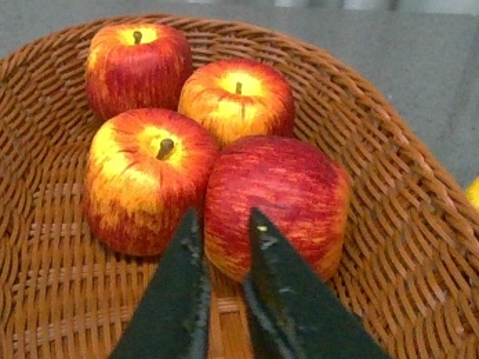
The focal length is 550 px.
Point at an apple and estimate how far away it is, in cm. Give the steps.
Pixel: (152, 153)
Opposite edges: (125, 253), (165, 110)
Size in pixels = √((165 − 125)² + (253 − 110)²) = 148 px
Real size ≈ 7.3 cm
Distance from the camera = focal length × real size / size in pixels = 550 × 7.3 / 148 = 27.1 cm
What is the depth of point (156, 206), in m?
0.248
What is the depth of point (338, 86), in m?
0.338
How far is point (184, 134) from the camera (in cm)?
27.3
